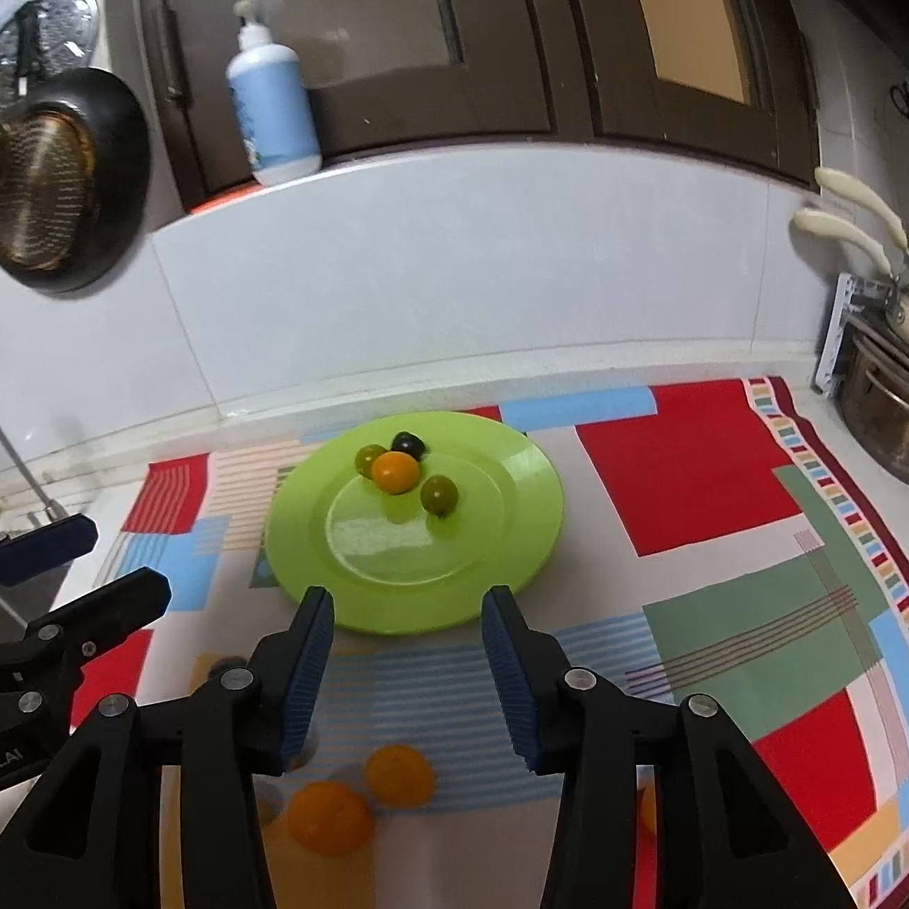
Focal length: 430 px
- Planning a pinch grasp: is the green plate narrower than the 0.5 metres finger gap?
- Yes.
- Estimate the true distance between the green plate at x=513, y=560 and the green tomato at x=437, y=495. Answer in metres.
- 0.072 metres.
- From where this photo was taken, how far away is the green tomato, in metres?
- 0.301 metres.
